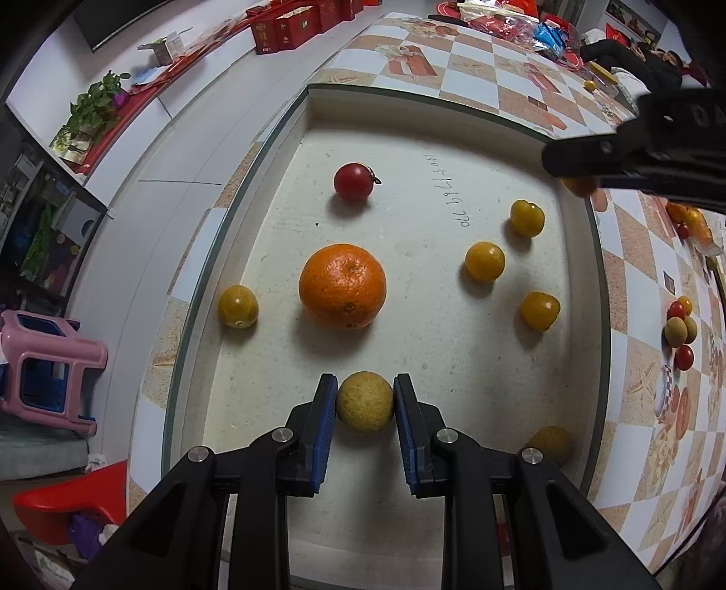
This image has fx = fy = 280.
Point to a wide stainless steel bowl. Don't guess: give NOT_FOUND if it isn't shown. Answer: NOT_FOUND
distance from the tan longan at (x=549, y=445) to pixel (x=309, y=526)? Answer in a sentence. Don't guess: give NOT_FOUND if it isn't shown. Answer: My estimate is 13.1 centimeters.
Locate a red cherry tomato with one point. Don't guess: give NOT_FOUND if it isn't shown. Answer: (x=354, y=182)
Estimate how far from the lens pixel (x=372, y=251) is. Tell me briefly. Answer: 15.0 centimeters.
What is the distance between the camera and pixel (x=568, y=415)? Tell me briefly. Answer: Depth: 12.4 centimeters.
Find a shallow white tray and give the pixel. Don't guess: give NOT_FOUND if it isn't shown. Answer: (x=318, y=105)
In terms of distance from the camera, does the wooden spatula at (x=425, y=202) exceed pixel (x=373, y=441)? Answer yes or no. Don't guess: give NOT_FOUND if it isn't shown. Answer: NOT_FOUND
